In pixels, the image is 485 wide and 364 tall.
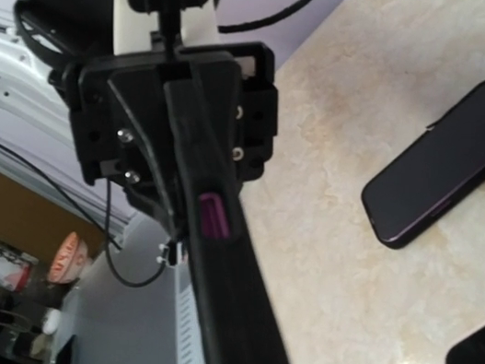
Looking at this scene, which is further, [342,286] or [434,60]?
[434,60]

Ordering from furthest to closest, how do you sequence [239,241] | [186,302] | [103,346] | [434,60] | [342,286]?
[103,346]
[186,302]
[434,60]
[342,286]
[239,241]

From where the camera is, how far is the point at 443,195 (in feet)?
1.077

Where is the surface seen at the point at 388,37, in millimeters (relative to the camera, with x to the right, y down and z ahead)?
(169, -167, 516)

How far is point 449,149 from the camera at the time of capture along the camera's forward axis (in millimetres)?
346

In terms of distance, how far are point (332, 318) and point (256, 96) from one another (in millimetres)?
220

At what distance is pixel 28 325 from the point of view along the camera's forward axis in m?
3.163

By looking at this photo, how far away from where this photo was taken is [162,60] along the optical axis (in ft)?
0.665

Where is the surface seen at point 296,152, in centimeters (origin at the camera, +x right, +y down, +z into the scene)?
(6.3, -3.4, 54.5)

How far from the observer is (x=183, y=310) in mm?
554

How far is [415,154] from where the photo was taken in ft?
1.225

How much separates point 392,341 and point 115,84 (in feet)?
0.831

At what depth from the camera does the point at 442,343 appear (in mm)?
282

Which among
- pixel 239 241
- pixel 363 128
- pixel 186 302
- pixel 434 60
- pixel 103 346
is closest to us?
pixel 239 241

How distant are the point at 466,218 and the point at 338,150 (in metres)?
0.187

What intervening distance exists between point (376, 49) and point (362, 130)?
12.0cm

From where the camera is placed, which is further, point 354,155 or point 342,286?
point 354,155

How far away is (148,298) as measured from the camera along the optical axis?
650 millimetres

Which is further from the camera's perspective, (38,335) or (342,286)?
(38,335)

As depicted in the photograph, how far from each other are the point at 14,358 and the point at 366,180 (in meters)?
3.600

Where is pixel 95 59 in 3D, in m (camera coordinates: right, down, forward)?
(-0.070, -0.058, 0.213)

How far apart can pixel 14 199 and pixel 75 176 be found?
3.284 ft

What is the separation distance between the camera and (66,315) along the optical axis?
911mm
